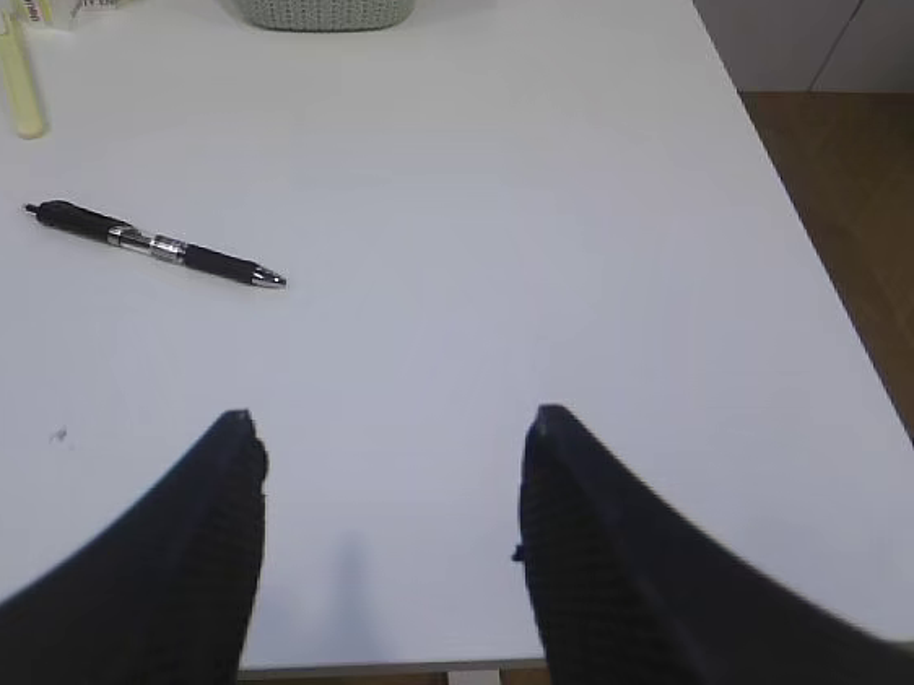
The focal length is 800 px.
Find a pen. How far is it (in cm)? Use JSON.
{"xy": [59, 213], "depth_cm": 42.4}
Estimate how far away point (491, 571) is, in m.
0.332
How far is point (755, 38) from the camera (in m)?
1.550
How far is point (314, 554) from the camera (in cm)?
33.1
